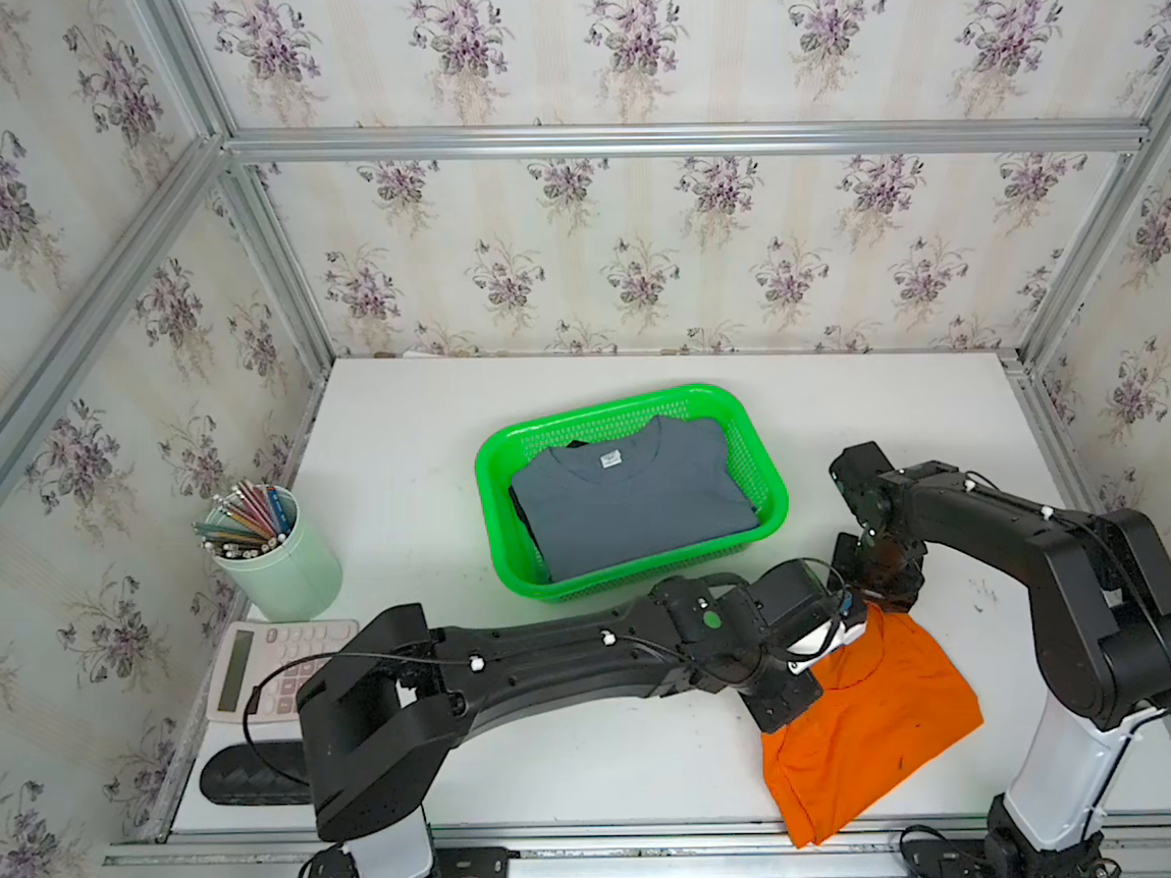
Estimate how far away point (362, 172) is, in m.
1.032
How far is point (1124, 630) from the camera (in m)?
0.505
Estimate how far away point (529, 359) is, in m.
1.256
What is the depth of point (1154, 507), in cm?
102.0
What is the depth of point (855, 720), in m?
0.836
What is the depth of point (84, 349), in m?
0.701
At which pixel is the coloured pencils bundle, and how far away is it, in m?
(254, 519), 0.883 m
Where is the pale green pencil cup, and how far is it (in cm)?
(260, 535), 89.2 cm
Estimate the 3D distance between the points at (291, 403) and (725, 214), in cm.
73.6
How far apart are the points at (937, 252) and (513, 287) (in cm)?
66.0
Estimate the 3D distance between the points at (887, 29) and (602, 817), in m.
0.961
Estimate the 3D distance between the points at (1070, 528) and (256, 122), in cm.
103.0
